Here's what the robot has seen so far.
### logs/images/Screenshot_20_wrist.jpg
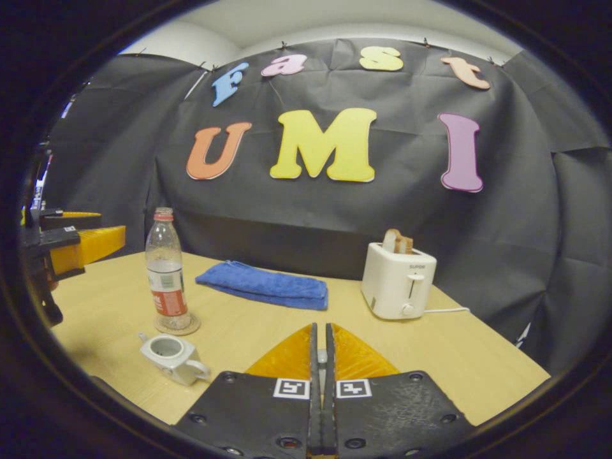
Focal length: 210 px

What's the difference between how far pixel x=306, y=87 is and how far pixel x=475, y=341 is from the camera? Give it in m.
0.426 m.
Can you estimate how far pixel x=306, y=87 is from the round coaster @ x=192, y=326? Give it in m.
0.960 m.
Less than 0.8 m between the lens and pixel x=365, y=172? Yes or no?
Yes.
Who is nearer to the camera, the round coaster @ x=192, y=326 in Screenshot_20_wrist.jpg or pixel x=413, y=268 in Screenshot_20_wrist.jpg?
The round coaster @ x=192, y=326 in Screenshot_20_wrist.jpg.
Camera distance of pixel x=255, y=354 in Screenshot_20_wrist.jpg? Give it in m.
0.255 m.
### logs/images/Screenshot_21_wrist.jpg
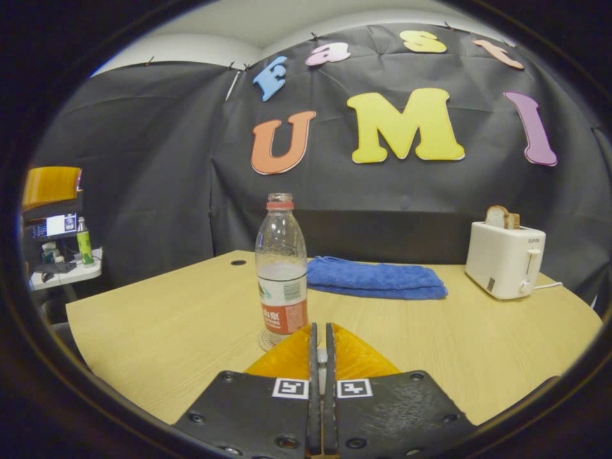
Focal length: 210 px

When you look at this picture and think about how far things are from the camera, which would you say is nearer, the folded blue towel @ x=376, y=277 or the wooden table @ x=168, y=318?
The wooden table.
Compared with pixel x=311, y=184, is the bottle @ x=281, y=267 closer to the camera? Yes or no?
Yes.
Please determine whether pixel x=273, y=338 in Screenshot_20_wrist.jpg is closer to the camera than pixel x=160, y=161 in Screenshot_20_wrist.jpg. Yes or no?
Yes.
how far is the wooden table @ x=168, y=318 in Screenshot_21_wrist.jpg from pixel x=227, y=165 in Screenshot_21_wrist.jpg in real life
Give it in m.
0.780 m.
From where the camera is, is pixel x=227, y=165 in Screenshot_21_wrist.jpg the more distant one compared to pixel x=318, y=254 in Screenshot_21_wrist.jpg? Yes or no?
Yes.
